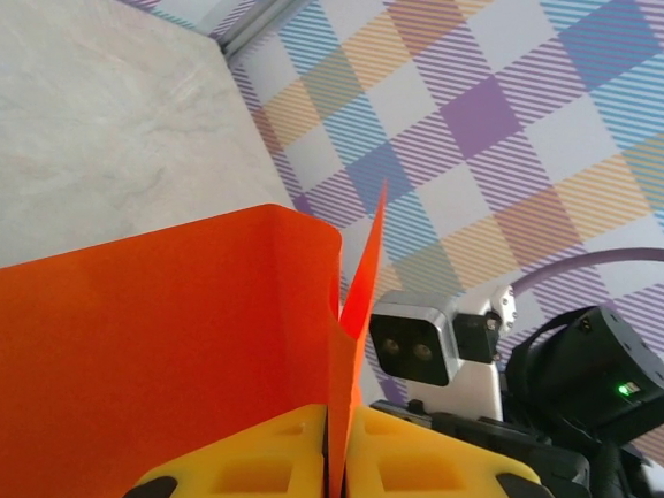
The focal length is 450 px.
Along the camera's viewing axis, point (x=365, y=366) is 684 mm out.
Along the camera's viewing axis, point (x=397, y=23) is 697 mm out.
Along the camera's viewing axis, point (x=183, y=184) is 529 mm out.
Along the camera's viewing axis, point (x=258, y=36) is 789 mm out.
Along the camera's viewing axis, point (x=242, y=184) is 627 mm out.
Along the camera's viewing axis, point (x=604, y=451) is 255 mm out.
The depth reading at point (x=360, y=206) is 759 mm.
